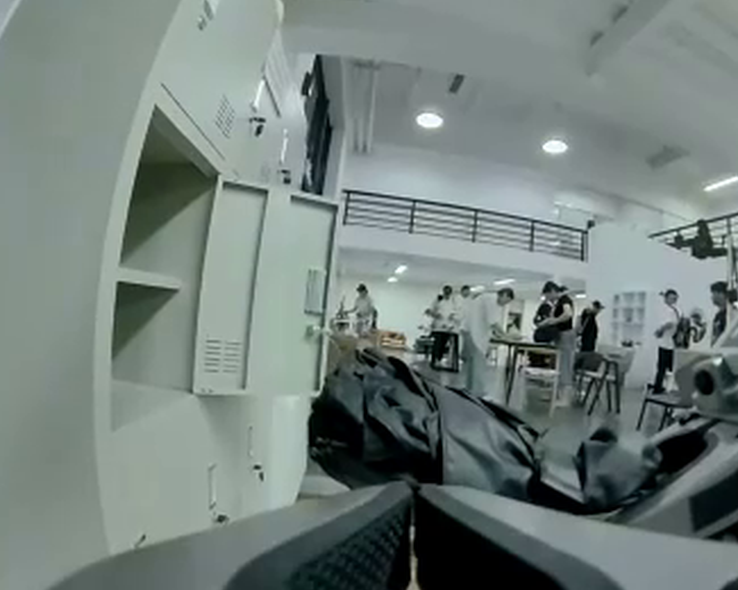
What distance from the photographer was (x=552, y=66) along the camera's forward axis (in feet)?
5.84

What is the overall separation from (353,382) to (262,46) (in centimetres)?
85.1

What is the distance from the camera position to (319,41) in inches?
72.24

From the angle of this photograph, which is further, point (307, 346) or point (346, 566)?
point (307, 346)

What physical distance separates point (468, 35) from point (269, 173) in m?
1.69

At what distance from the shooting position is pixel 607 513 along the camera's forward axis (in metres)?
0.13

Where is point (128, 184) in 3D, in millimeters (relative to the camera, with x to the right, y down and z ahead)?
(-296, -136, 376)

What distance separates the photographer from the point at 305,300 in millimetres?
712

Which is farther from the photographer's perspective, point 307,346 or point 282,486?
point 282,486

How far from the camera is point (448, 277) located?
3.53 metres

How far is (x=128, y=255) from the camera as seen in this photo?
0.65 m

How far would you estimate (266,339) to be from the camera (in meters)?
0.67

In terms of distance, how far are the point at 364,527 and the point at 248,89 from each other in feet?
2.75

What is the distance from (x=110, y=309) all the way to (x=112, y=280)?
35mm

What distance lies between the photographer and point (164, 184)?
65.7cm

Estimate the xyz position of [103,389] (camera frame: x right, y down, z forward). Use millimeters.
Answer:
(-322, 108, 356)

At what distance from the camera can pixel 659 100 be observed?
1.69m

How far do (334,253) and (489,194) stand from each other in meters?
3.30

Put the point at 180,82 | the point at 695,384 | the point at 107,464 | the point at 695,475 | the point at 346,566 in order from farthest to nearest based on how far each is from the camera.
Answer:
the point at 180,82, the point at 107,464, the point at 695,384, the point at 695,475, the point at 346,566

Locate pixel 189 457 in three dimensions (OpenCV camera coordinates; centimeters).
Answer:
(-34.2, 29.7, 57.4)

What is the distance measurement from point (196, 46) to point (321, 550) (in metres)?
0.64

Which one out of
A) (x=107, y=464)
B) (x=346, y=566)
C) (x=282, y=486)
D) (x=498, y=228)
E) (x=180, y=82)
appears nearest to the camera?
(x=346, y=566)

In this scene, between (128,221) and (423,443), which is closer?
(423,443)
